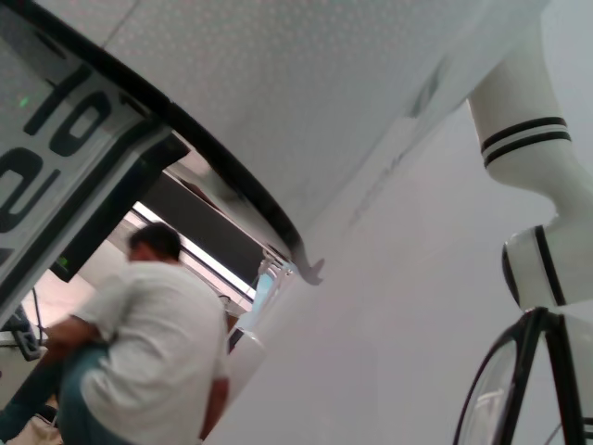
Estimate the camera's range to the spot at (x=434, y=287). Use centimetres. It's roughly 78.3 cm from the lens.
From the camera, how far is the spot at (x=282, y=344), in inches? Roughly 31.5 in.
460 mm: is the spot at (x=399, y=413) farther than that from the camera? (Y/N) Y.
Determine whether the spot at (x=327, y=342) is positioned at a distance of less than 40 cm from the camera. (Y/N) N.
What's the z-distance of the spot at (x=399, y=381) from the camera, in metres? Approximately 0.760 m.
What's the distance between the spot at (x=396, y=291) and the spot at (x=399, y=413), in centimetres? Roughly 16.1 cm in a straight line.
